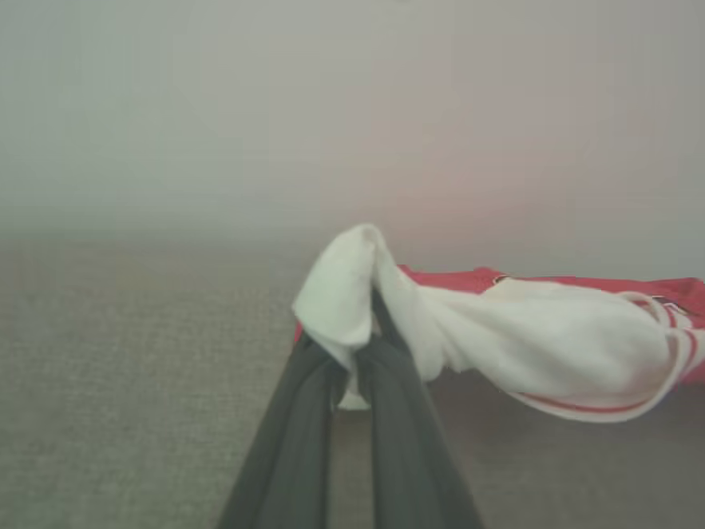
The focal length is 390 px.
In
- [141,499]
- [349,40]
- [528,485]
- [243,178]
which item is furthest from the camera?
[243,178]

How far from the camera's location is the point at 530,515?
6.98 inches

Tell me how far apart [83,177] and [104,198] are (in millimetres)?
27

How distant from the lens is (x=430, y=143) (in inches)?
14.41

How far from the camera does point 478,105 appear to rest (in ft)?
1.128

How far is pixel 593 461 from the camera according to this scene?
0.667 feet

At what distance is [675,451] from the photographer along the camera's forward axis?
0.213m

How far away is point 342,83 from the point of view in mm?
337

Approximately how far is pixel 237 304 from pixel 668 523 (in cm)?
26.7

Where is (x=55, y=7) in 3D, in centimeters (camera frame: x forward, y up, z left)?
(30.9, 20.6, 23.8)

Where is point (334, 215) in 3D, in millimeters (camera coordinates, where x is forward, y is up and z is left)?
(415, 53, 18)

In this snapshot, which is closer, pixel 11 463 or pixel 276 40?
pixel 11 463

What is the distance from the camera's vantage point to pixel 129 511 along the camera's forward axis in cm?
15.5

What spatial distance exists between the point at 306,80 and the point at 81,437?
0.972 feet

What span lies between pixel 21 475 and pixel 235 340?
111mm

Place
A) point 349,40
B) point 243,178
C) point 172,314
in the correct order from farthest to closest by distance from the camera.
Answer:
point 243,178 > point 349,40 > point 172,314

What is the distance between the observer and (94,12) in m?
0.310

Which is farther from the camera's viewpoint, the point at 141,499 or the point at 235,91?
the point at 235,91

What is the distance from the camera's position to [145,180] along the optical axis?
39.9 cm

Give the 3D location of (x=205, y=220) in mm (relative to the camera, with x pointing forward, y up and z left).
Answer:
(425, 47, 156)

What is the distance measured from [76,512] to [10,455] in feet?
0.138

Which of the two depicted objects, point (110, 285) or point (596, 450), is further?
point (110, 285)

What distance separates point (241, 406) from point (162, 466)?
4.3cm
